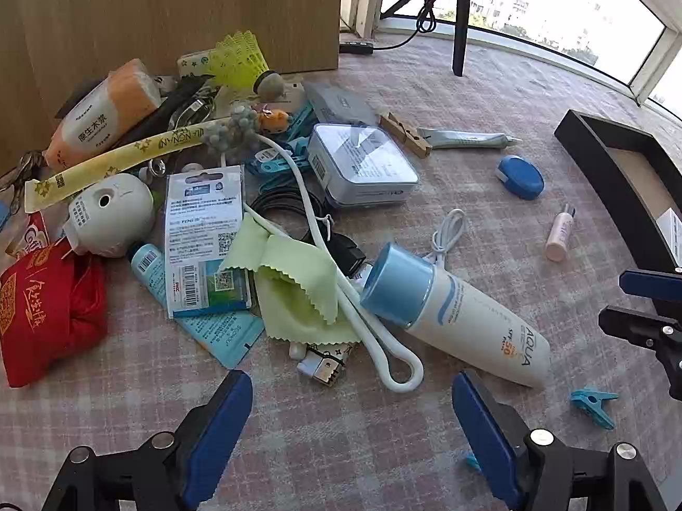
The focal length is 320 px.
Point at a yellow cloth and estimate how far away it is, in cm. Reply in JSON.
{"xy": [293, 320], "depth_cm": 17.4}
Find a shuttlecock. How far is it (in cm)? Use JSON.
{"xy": [237, 63], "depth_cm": 22.0}
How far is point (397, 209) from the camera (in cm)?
23.9
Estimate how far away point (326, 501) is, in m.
0.15
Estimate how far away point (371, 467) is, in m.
0.16
